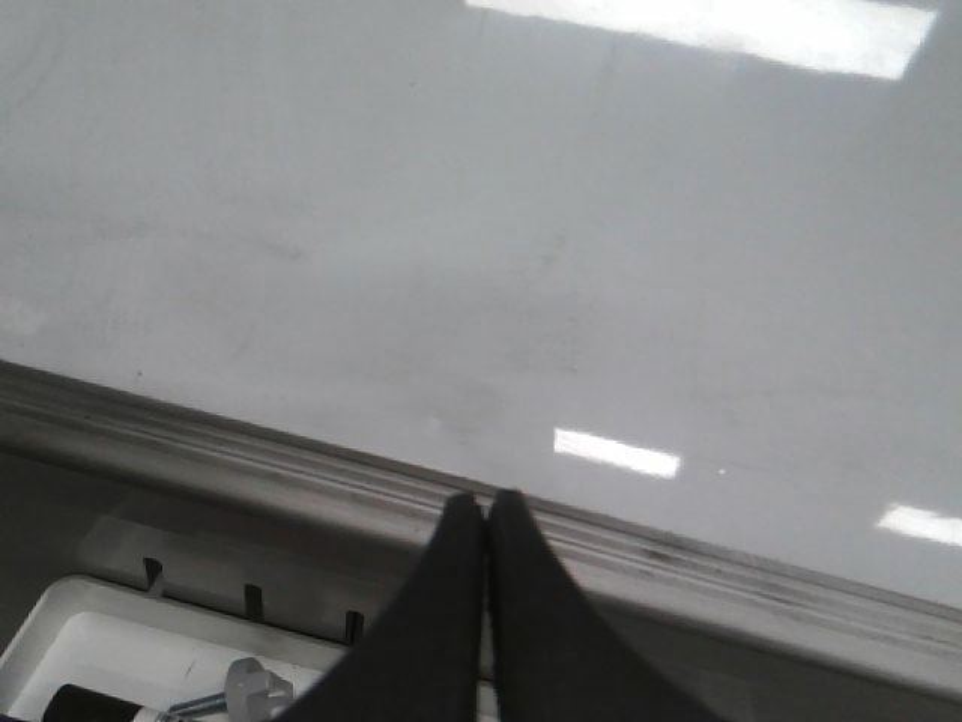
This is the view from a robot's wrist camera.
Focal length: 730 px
Quick check: fingertips to the white tray at (90, 647), along the approach axis, how far?
A. 278 millimeters B. 134 millimeters C. 1191 millimeters D. 575 millimeters
B
How much do the fingers need to go left or right to get in line with the white tray at (90, 647)?
A. left: 154 millimeters B. right: 154 millimeters
A
The ledge at (226, 452) — depth?
A. 516 millimeters B. 179 millimeters C. 304 millimeters D. 875 millimeters
B
Is the ledge at (226, 452) on the gripper's right or left side?
A. left B. right
A
To aim at the white tray at (90, 647), must I shift up or down in what my camera sees?
A. up B. down
B
